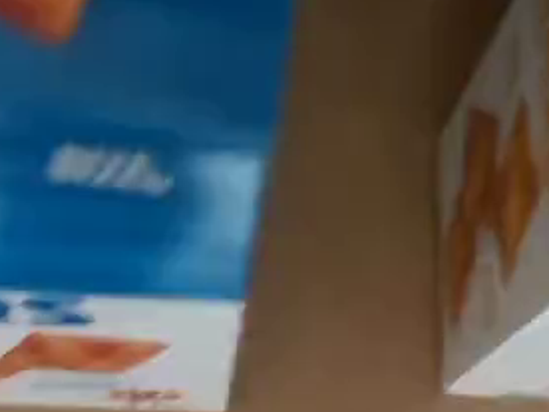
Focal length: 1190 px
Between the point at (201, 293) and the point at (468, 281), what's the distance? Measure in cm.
11.9 cm
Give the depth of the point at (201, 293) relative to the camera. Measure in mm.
191 mm
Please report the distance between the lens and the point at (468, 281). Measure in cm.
29.4 cm
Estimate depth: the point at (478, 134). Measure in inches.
11.3 in
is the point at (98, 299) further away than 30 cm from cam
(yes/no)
no
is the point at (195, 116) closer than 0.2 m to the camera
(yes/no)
yes
